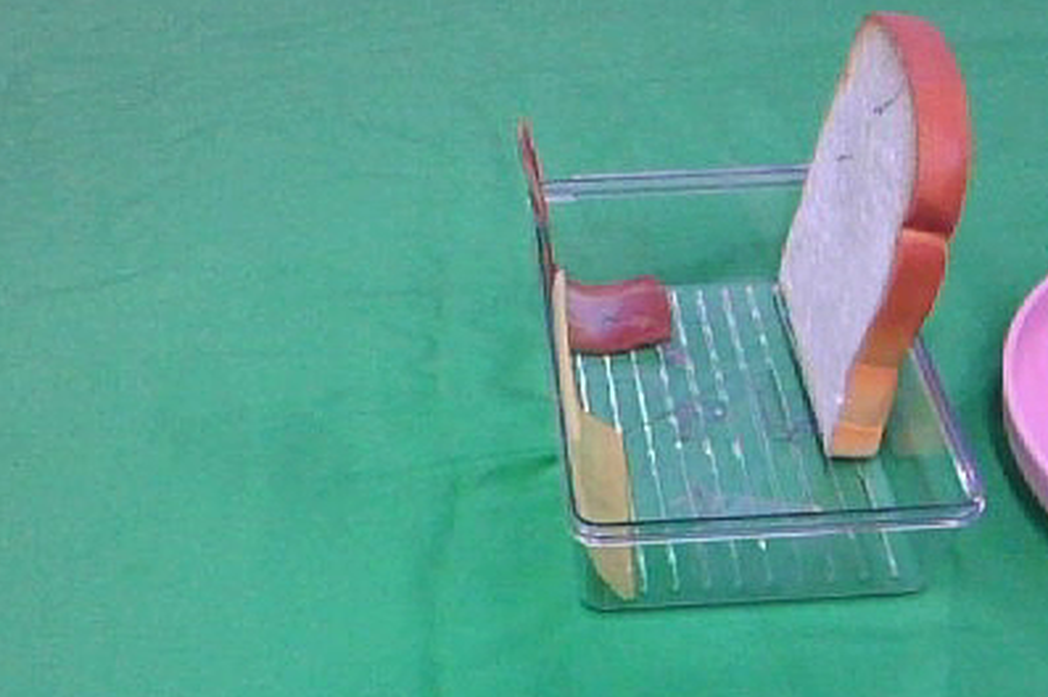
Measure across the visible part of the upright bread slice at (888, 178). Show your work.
Real span ≈ 14.3 cm
Edges: (816, 428), (932, 27)
Span in the image = sqrt((932 - 816)^2 + (428 - 27)^2) = 417 px
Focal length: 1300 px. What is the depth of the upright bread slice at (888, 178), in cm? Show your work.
Depth = focal length * real span / span in the image = 1300 * 14.3 / 417 = 44.6 cm
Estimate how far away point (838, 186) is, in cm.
47.1
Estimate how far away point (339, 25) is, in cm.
69.6
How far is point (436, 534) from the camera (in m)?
0.468
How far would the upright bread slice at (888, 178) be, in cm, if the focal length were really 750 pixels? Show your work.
Depth = focal length * real span / span in the image = 750 * 14.3 / 417 = 25.7 cm
